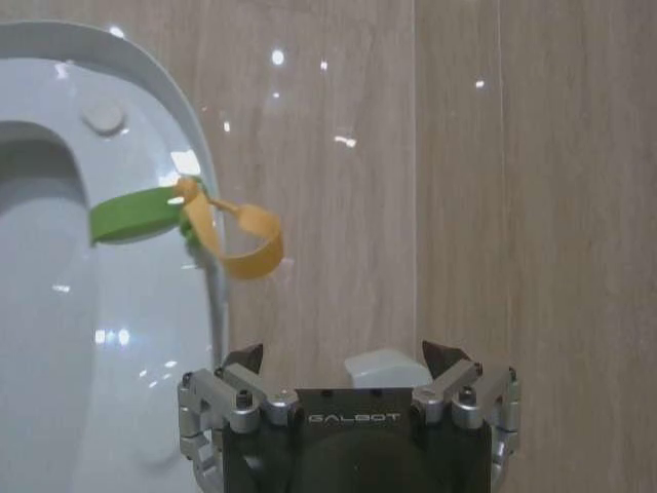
Which is at less depth: the spot at pixel x=49, y=136 or the spot at pixel x=283, y=353?
the spot at pixel x=49, y=136
Who's closer to the camera, the spot at pixel x=461, y=196 or the spot at pixel x=260, y=81?
the spot at pixel x=461, y=196
whats closer to the camera the spot at pixel x=115, y=123 or the spot at pixel x=416, y=199
the spot at pixel x=115, y=123
What depth does the camera see the spot at pixel x=323, y=134 at?
25.6 in
